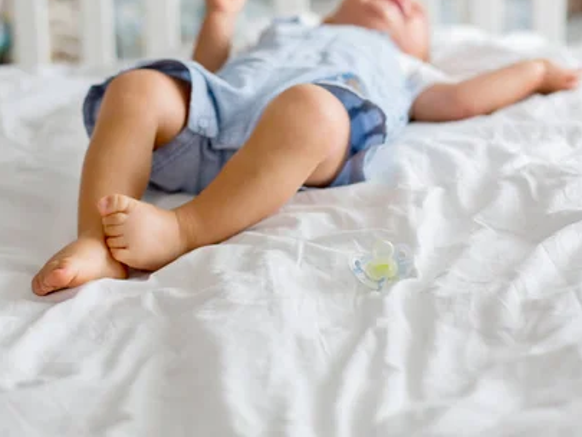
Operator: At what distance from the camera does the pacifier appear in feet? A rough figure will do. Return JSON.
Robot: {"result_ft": 3}
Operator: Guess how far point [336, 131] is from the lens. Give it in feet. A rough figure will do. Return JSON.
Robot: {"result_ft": 4}
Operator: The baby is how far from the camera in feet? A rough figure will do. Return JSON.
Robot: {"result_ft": 4}
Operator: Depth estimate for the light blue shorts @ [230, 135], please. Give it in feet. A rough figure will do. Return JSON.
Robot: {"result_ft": 4}
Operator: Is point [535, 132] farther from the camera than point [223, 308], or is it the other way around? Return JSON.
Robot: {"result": "point [535, 132]"}
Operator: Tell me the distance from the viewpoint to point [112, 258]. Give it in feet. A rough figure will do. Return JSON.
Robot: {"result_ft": 4}
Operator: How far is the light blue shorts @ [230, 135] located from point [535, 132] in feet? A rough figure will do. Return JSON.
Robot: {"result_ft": 1}
